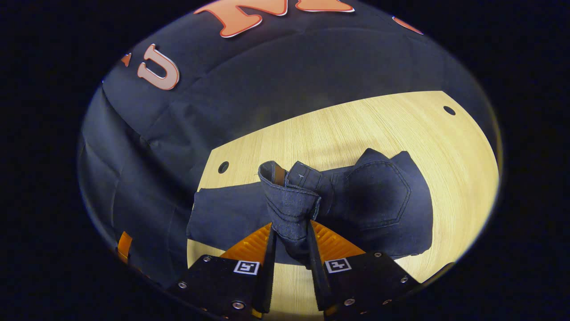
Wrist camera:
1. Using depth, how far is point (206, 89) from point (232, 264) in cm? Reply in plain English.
Around 52.8 cm, point to point.
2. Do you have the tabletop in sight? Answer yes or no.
Yes
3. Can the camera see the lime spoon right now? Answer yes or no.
No
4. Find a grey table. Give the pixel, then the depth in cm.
I can't spot any grey table.
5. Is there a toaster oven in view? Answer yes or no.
No
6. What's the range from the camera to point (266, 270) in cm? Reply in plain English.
About 6.5 cm.
